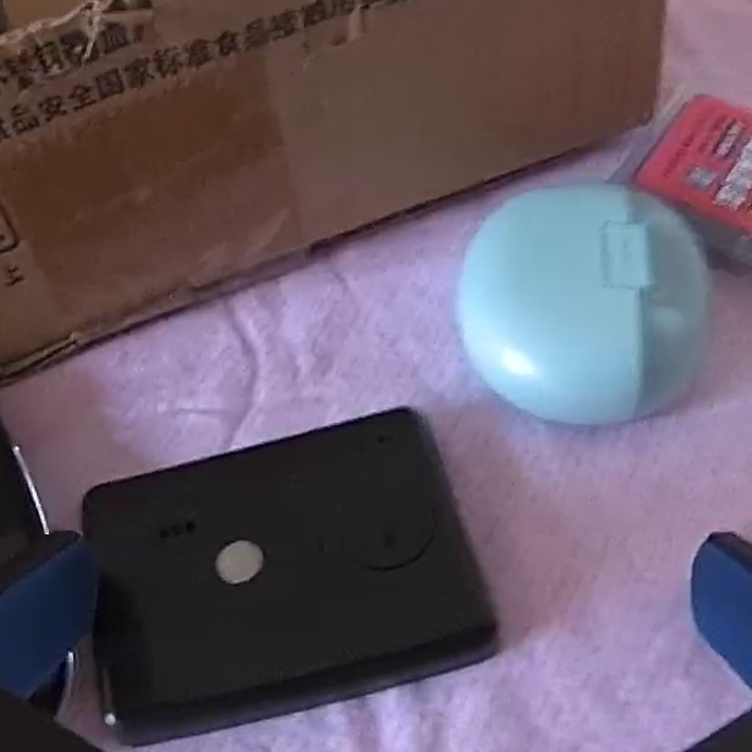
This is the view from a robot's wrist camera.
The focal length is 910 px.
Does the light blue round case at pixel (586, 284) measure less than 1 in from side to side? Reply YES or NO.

NO.

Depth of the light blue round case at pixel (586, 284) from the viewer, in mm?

169 mm.

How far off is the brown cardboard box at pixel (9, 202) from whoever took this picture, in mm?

161 mm.

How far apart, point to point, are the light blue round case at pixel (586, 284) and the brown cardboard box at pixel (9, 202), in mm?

110 mm.

